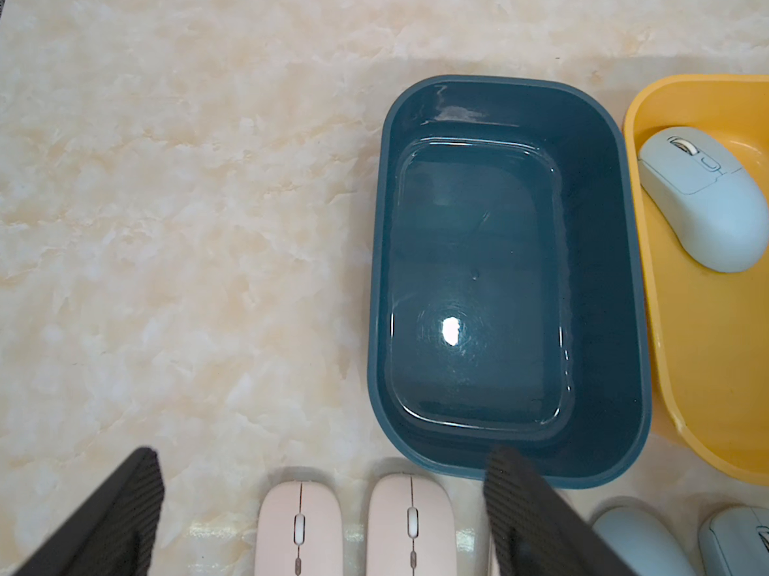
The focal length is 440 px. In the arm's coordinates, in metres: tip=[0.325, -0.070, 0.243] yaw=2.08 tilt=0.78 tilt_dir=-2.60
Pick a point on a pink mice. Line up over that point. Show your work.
Pink mice: pixel (298, 550)
Spot straight below the gripper: (337, 406)
Error right in the image ≈ -0.025 m
Error up in the image ≈ -0.077 m
Image right, in the arm's axes = (cos(yaw), sin(yaw)) = (cos(2.08), sin(2.08)) = (-0.487, 0.873)
Image up, in the arm's axes = (-sin(yaw), cos(yaw)) = (-0.873, -0.487)
Move = error right × image right + error up × image up = -0.025 × (-0.487, 0.873) + (-0.077) × (-0.873, -0.487) = (0.079, 0.016) m
New position = tip + move = (0.325, -0.070) + (0.079, 0.016) = (0.404, -0.054) m
Length of the move = √(0.079² + 0.016²) = 0.081 m
Lined up before moving (within 0.02 m)? 0.081 ≥ 0.02, so no
